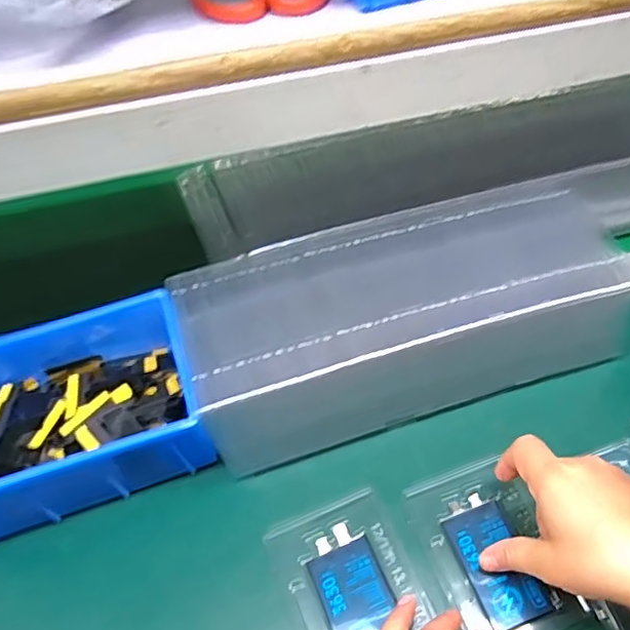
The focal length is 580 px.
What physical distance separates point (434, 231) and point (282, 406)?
180 millimetres

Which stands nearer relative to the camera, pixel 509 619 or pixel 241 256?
pixel 509 619

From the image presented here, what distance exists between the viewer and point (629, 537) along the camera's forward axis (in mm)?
262

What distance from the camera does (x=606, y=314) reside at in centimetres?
44.9

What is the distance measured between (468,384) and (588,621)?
18.4cm

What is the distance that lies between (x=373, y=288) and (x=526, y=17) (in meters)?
0.19

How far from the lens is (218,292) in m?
0.44

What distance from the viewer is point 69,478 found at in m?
0.40

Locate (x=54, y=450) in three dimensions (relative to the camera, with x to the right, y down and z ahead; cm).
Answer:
(-17.6, 10.2, 44.1)

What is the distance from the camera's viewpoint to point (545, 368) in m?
0.44

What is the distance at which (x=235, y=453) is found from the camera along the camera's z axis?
15.99 inches

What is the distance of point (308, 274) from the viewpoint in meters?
0.44

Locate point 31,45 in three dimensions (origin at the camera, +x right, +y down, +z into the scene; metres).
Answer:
(-0.148, -0.139, 0.398)

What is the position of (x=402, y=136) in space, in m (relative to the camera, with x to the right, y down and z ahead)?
(0.086, -0.150, 0.555)

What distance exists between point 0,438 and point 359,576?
0.28 m

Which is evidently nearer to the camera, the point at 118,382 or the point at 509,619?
the point at 509,619

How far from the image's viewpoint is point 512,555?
31.6 cm

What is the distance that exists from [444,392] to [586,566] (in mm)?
168

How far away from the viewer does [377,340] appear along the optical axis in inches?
15.25

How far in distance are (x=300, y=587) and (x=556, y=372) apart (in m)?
0.26
